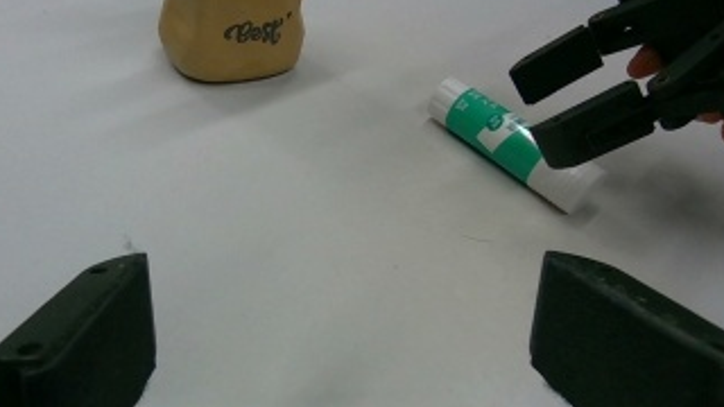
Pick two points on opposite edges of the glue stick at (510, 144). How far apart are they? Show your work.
Actual span ≈ 9.5 cm
Edge pixels: (433, 93), (584, 193)
Span in the image = √((584 - 433)² + (193 - 93)²) = 181 px
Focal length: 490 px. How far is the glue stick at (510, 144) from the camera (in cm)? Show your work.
Distance from the camera = focal length × actual span / span in the image = 490 × 9.5 / 181 = 25.7 cm
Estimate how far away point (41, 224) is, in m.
0.20
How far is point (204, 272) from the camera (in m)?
0.19
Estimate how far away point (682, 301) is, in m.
0.22
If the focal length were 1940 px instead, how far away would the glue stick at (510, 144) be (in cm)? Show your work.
Distance from the camera = focal length × actual span / span in the image = 1940 × 9.5 / 181 = 101.8 cm
